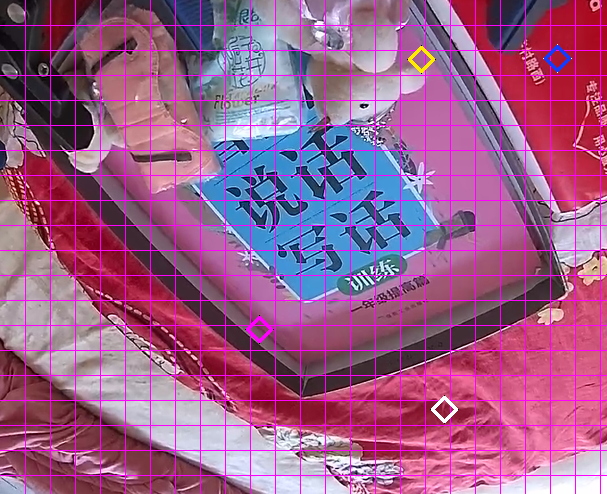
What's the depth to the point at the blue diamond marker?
Approximately 4.2 in.
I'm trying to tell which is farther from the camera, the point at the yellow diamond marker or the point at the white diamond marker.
The point at the white diamond marker.
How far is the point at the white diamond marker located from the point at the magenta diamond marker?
Approximately 7.9 in.
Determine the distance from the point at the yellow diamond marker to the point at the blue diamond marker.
Approximately 3.5 in.
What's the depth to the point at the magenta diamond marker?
Approximately 12.8 in.
